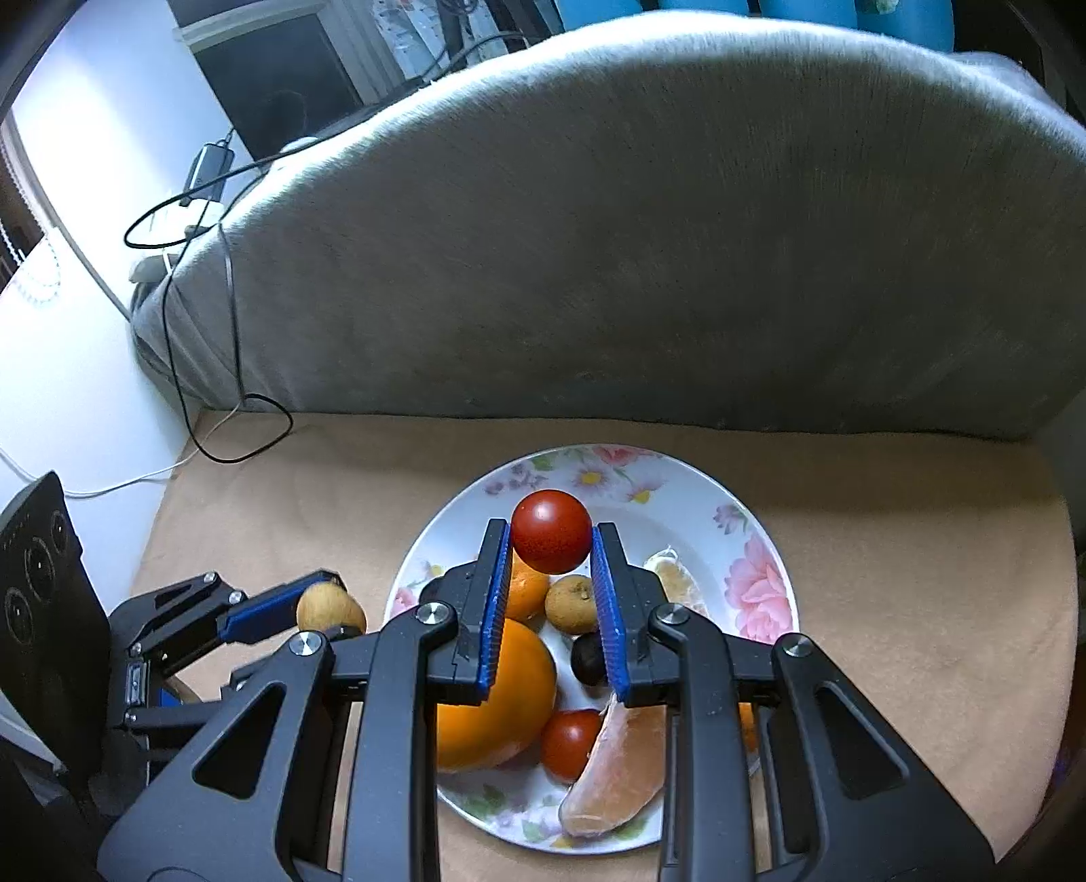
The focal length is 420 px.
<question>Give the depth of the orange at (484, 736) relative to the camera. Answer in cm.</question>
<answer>Approximately 11 centimetres.</answer>
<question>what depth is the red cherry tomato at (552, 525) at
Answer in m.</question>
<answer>About 0.11 metres from the camera.</answer>
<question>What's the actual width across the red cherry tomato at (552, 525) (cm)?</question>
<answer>Something like 2 centimetres.</answer>
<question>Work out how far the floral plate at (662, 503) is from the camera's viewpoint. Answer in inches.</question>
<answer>It's 7 inches away.</answer>
